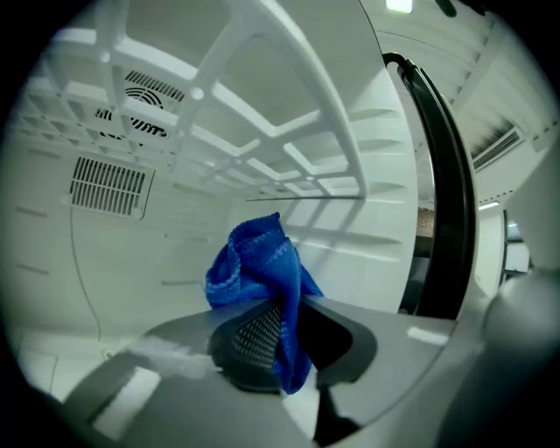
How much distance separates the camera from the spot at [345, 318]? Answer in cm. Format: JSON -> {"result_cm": 5.8}
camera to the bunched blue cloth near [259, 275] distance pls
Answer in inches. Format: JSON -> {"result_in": 3.9}
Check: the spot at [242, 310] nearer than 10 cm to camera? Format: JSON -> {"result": true}
